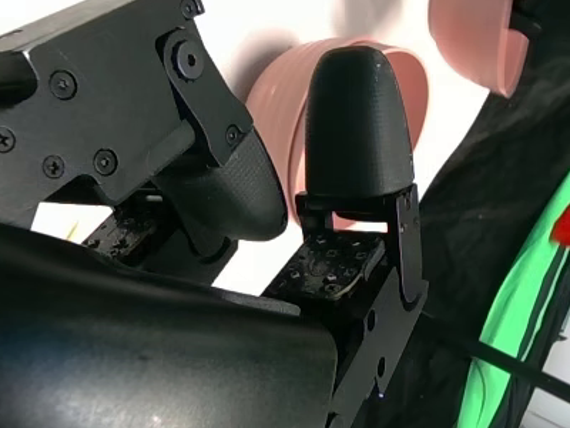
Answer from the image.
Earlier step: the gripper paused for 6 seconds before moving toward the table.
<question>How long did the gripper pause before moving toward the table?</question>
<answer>6 seconds</answer>
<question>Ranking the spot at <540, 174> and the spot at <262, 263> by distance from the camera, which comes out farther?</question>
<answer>the spot at <540, 174></answer>
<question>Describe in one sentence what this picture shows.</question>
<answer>A black robotic gripper with padded fingers is at a pink bowl over a white surface, with another pink item at the top and black and bright green material on the right.</answer>
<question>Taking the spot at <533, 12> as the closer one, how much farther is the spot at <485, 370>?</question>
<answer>62.9 cm</answer>
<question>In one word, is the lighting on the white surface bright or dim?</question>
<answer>Bright</answer>
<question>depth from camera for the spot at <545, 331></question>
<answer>121.0 cm</answer>
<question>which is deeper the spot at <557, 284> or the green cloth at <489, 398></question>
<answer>the spot at <557, 284></answer>
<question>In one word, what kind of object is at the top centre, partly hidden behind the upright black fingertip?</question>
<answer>Bowl</answer>
